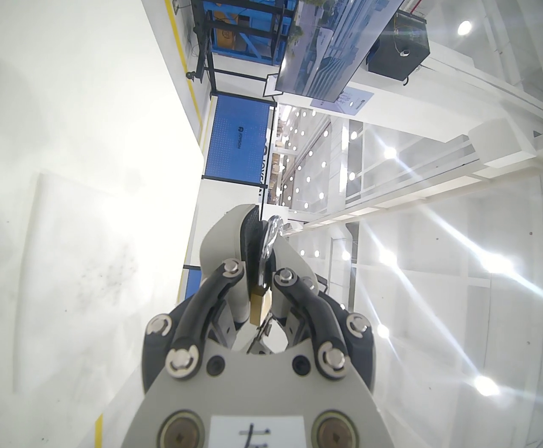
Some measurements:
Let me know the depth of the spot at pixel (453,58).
about 290.4 centimetres

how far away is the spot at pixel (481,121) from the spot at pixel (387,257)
about 424.7 centimetres

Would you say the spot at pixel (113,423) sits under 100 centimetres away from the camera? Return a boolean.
false

